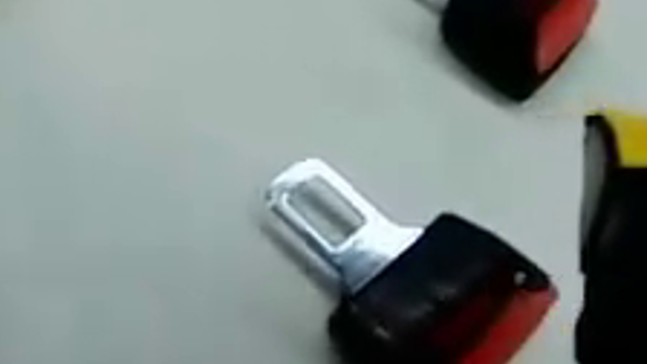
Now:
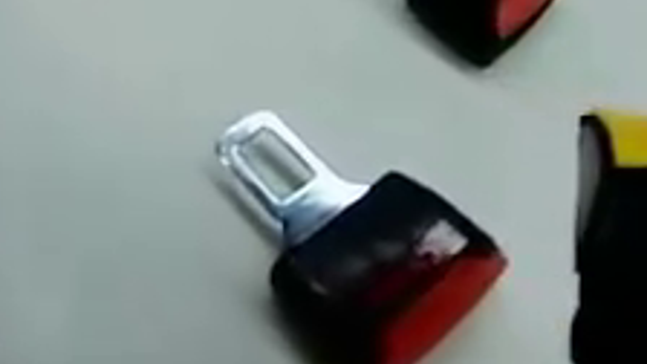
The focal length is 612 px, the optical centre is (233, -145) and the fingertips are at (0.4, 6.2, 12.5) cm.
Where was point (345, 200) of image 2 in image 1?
[399, 245]
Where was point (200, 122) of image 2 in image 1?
[239, 169]
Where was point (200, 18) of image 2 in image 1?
[235, 62]
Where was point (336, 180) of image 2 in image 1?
[388, 225]
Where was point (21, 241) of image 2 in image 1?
[60, 294]
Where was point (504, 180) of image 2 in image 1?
[546, 212]
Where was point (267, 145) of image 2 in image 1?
[316, 193]
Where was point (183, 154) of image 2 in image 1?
[225, 202]
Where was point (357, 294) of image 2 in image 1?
[419, 336]
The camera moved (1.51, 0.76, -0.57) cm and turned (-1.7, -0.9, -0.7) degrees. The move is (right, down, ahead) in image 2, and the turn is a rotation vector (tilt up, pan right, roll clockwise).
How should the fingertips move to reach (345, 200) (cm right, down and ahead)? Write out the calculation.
Match in image 1: (399, 245)
Lens distortion: too large to triangulate
Depth by eye ≈ 15.3 cm
Right of the camera ≈ 3.2 cm
Down from the camera ≈ 9.9 cm
Offset = (right, down, depth) - fingertips = (3.2, 9.9, 15.3) - (0.4, 6.2, 12.5) = (2.8, 3.7, 2.8) cm
If I closed now, would that point be between the fingertips? no
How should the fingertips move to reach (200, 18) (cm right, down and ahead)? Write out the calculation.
Match in image 1: (235, 62)
Lens distortion: small
With the camera's turn undone = (235, 62) rotated by (1.7, 0.9, 0.7) degrees = (242, 42)
Disparity in x = 242 - 200 = 42 px
Pixels from centre = 242 - 233 = 9 px
Depth = (focal length × move right - pixels from centre × move ahead) / disparity = (612 × 1.51 - 9 × (-0.57)) / 42 = (924.12 - (-5.13)) / 42 = 929.25 / 42 = 22.1 cm
Right of the camera ≈ -1.2 cm
Down from the camera ≈ 6.1 cm
Offset = (right, down, depth) - fingertips = (-1.2, 6.1, 22.1) - (0.4, 6.2, 12.5) = (-1.6, -0.1, 9.6) cm
If I closed now, would that point be between the fingertips? no
